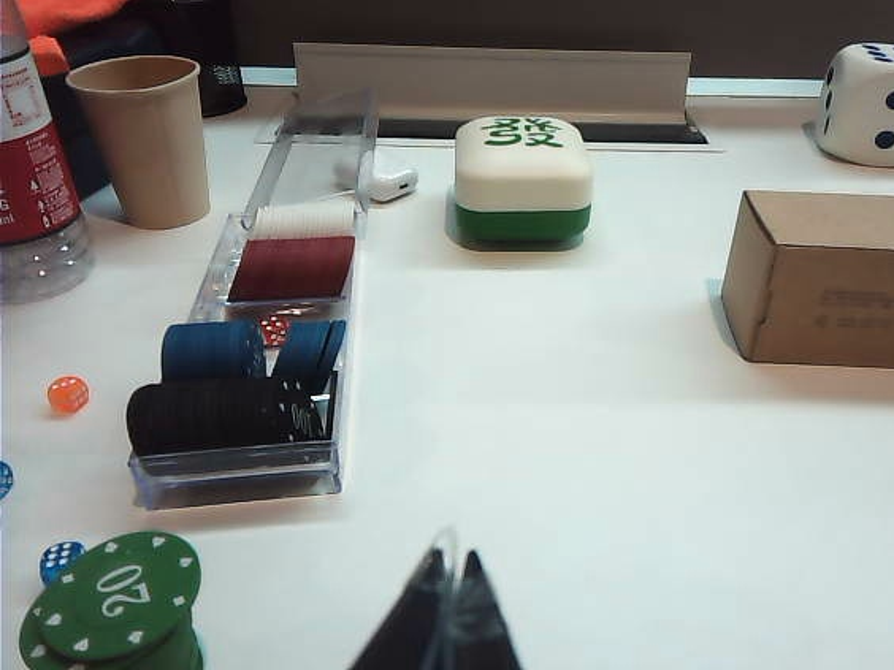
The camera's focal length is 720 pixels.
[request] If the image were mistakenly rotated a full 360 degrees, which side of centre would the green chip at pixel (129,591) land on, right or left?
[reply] left
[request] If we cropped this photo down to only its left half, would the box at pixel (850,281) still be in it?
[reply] no
